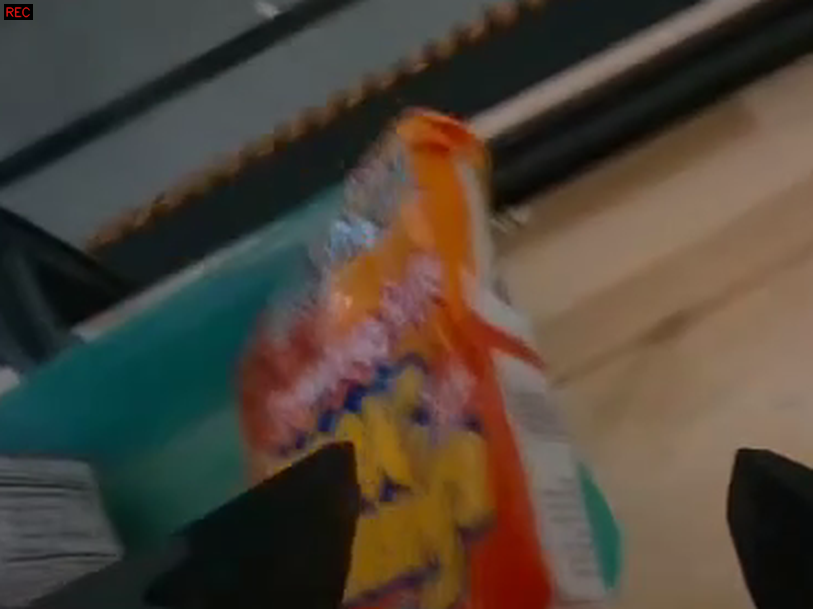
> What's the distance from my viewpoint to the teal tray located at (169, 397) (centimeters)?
About 20.7 cm.
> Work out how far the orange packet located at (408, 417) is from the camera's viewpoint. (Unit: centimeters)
It's roughly 13.0 cm from the lens.
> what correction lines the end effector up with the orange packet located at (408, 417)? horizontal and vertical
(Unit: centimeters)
2.5 cm left and 0.1 cm up should do it.
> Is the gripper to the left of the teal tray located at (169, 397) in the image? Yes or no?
no
